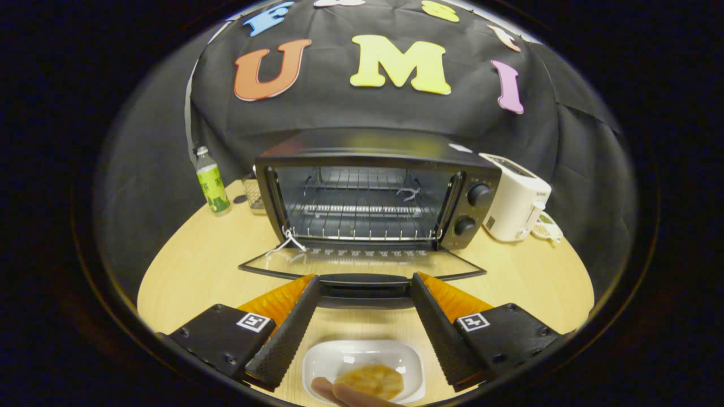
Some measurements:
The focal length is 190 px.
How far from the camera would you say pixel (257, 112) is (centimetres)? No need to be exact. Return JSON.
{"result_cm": 46}

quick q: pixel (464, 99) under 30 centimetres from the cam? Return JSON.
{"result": false}

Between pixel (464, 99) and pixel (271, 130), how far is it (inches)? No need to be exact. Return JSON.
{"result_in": 27}

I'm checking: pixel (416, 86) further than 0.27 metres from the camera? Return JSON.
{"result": true}

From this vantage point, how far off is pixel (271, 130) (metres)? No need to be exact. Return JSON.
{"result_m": 0.50}

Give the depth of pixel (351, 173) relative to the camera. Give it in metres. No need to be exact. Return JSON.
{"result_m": 0.44}

